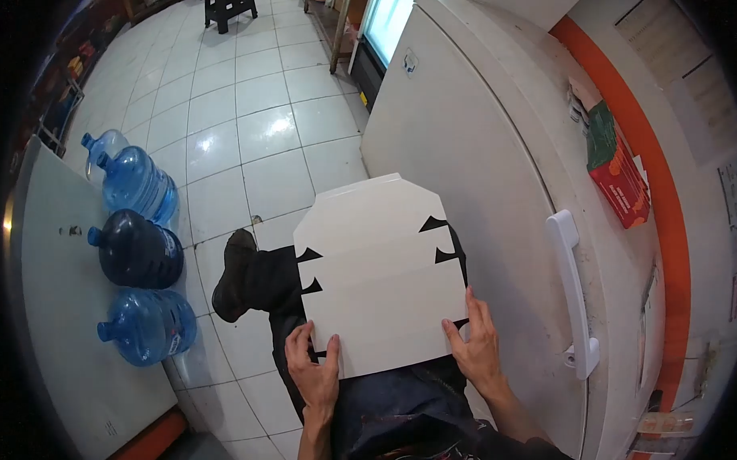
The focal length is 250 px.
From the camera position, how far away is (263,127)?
1.05 m

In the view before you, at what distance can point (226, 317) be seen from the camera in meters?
0.44

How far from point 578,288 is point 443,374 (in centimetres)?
28.1

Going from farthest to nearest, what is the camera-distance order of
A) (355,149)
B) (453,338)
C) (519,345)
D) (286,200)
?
(355,149) → (286,200) → (519,345) → (453,338)

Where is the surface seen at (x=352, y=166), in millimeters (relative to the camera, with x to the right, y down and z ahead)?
(-76, -292, 1109)

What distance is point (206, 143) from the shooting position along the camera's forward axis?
982 millimetres

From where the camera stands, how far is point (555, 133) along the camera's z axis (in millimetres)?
281

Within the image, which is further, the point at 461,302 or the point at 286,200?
the point at 286,200

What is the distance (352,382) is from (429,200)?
1.158 ft

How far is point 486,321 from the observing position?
1.114 ft

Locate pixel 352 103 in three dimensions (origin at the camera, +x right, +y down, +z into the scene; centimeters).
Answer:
(-9.1, -66.8, 117.2)

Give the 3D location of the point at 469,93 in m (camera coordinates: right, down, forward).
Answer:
(0.193, -0.266, 0.395)

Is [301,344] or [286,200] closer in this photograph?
[301,344]

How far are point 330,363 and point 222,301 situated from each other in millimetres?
272

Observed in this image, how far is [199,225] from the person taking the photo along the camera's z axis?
902mm

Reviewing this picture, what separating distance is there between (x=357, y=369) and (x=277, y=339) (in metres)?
0.18

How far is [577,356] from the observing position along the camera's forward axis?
24.3cm

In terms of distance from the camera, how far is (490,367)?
29.5 cm

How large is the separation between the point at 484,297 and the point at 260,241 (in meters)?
0.84

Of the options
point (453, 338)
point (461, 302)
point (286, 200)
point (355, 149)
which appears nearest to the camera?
point (453, 338)

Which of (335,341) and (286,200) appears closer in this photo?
(335,341)

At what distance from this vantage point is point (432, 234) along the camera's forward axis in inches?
16.21

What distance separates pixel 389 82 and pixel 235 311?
741 millimetres
